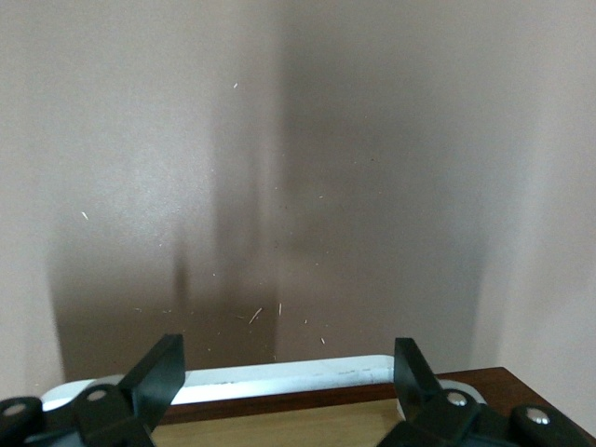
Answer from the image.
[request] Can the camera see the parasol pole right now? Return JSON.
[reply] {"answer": false}
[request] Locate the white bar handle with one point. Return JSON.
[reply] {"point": [279, 377]}
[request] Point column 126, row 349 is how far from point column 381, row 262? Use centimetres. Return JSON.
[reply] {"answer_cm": 22.4}
